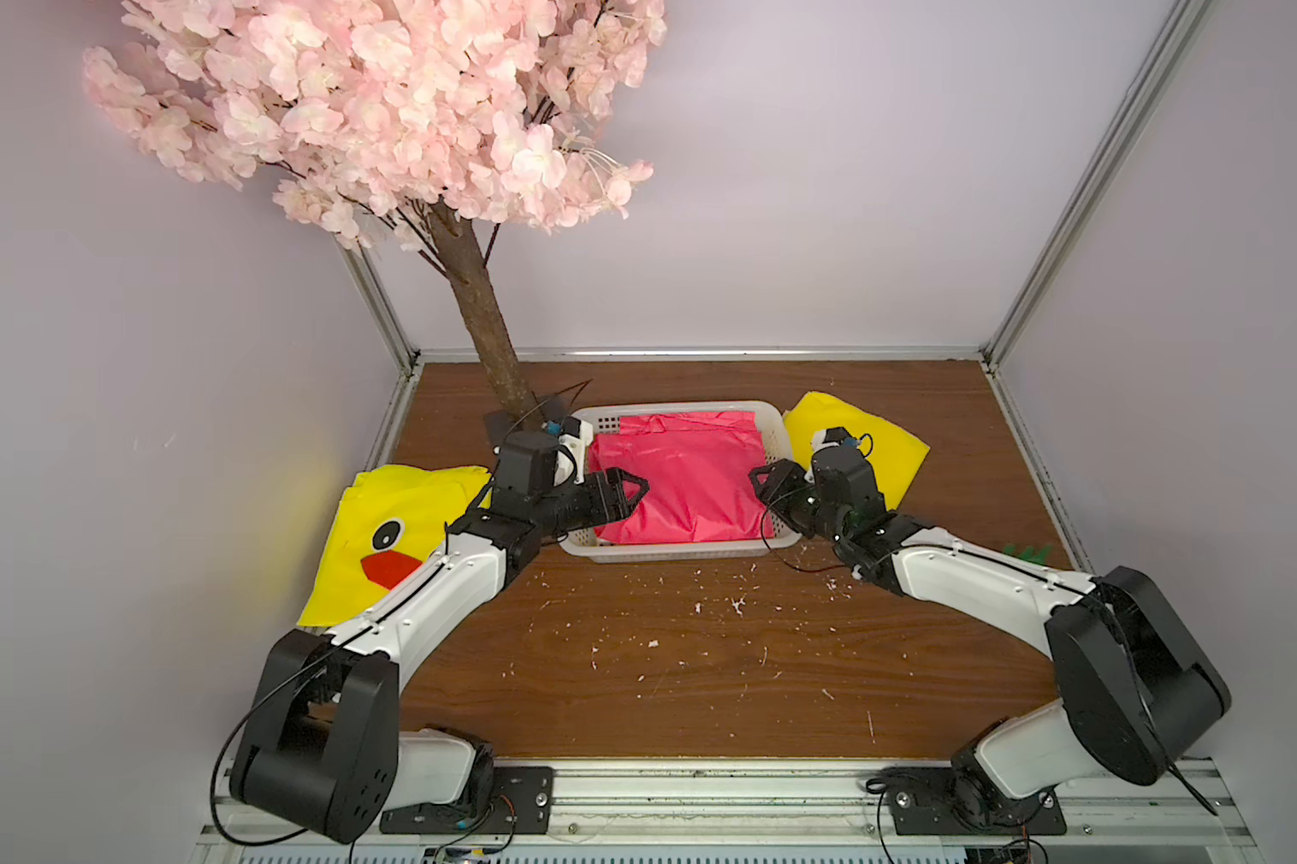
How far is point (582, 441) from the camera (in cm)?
80.6
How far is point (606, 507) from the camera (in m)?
0.758
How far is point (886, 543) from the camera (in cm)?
65.1
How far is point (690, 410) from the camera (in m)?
1.015
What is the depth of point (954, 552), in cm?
59.2
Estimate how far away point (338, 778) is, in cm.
41.7
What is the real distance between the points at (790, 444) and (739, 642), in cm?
30.0
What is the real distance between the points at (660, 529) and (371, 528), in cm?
46.8
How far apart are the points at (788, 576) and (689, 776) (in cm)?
30.7
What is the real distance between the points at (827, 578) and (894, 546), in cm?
32.0
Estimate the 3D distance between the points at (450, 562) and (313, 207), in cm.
47.2
